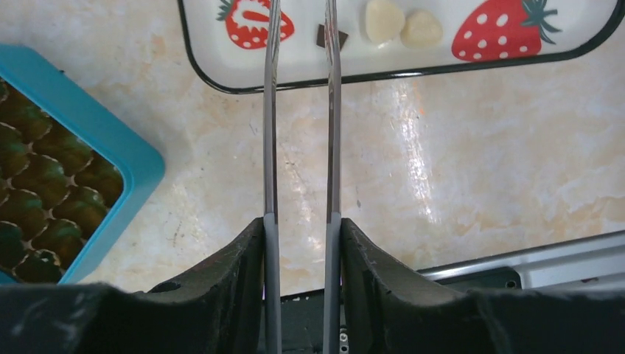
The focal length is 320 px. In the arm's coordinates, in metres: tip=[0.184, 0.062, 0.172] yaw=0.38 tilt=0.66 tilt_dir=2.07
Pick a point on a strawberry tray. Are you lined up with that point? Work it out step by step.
Strawberry tray: at (220, 80)
Where the gripper would land if lowered straight down: (322, 164)
Error right in the image ≈ -0.095 m
Error up in the image ≈ 0.078 m
Image right, in the arm's axes = (cos(yaw), sin(yaw)) = (cos(0.38), sin(0.38)) = (0.929, 0.371)
Image up, in the arm's axes = (-sin(yaw), cos(yaw)) = (-0.371, 0.929)
Move = error right × image right + error up × image up = -0.095 × (0.929, 0.371) + 0.078 × (-0.371, 0.929) = (-0.117, 0.037) m
New position = tip + move = (0.184, 0.062) + (-0.117, 0.037) = (0.067, 0.099) m
Length of the move = √((-0.117)² + 0.037²) = 0.123 m
Lined up (within 0.02 m)? 0.123 ≥ 0.02, so no
